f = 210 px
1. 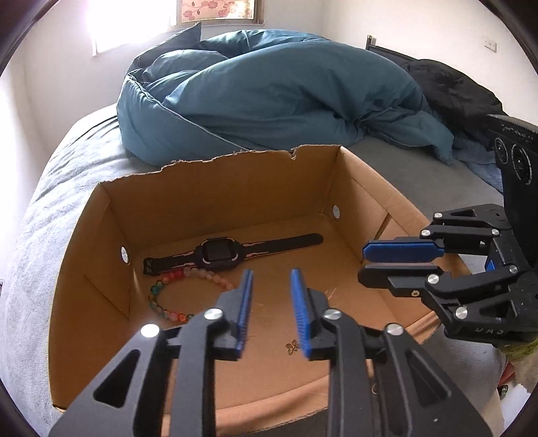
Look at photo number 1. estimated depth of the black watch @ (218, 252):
232mm.
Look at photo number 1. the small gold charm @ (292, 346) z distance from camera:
176mm.
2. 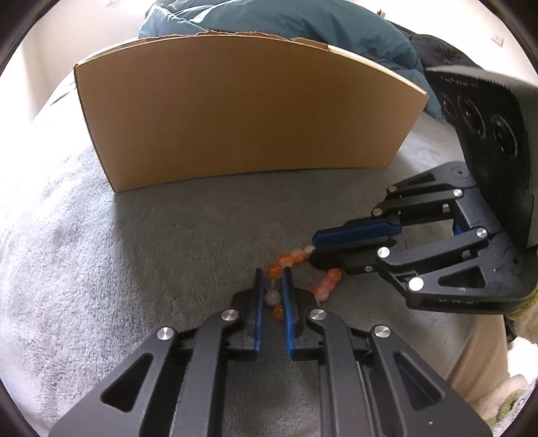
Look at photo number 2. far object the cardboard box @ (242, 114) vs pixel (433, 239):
Pixel (433, 239).
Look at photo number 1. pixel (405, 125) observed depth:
526mm.
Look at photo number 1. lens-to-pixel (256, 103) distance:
348mm.
